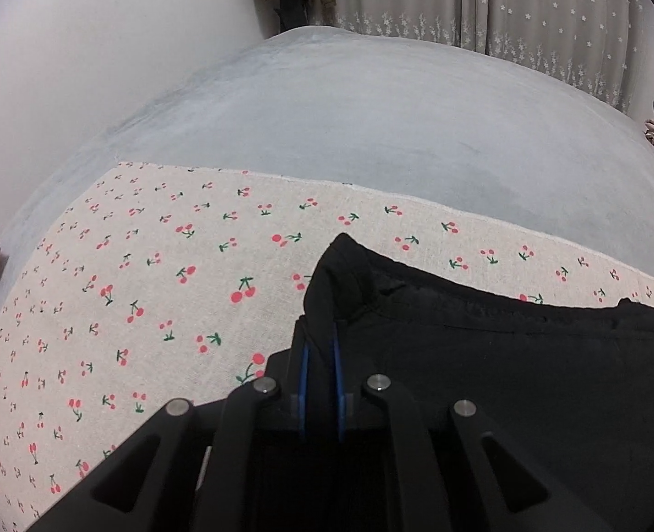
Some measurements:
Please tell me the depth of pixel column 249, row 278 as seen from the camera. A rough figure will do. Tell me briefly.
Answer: 6 inches or so.
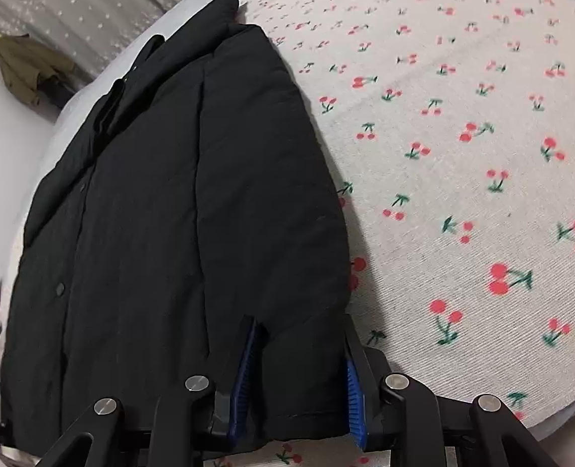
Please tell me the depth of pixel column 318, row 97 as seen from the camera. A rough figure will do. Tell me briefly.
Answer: 8 inches or so.
